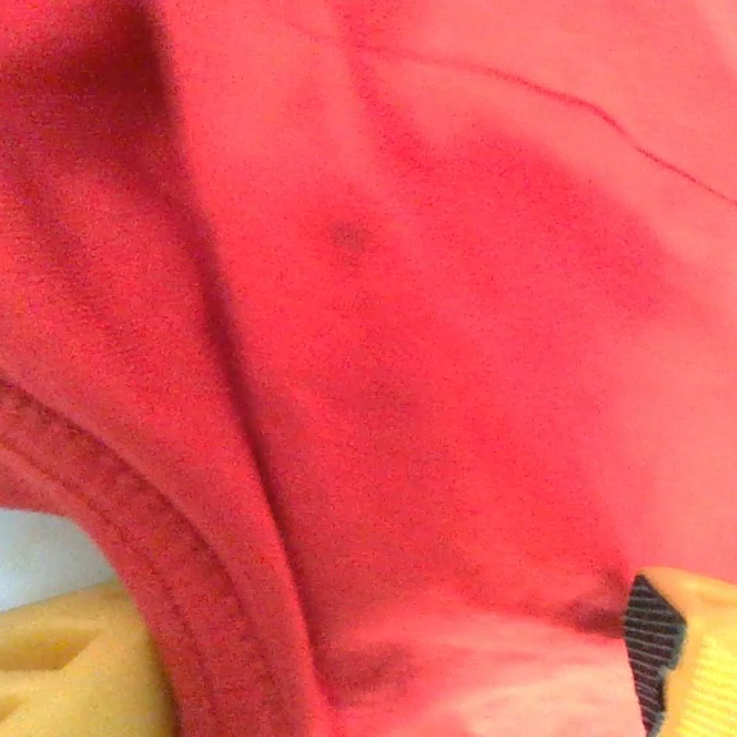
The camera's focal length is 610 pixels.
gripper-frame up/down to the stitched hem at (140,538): Up by 2.1 cm
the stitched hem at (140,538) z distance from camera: 7.4 cm
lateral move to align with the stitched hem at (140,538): Left by 3.5 cm
